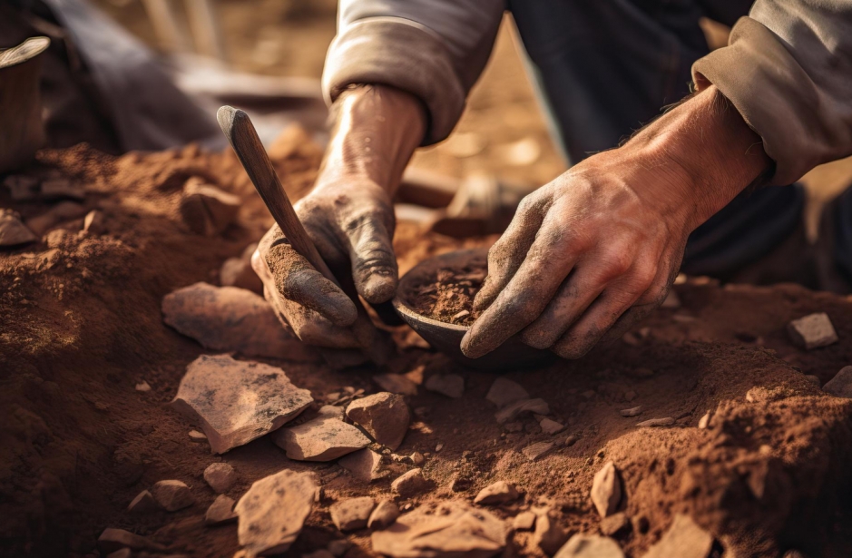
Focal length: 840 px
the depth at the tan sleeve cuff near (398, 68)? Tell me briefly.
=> 62.9 cm, roughly.
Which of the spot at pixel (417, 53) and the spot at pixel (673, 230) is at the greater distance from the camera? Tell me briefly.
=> That's the spot at pixel (417, 53).
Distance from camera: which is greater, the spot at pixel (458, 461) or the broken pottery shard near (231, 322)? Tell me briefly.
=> The farther one is the broken pottery shard near (231, 322).
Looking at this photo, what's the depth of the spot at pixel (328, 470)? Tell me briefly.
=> Roughly 51.4 cm from the viewpoint.
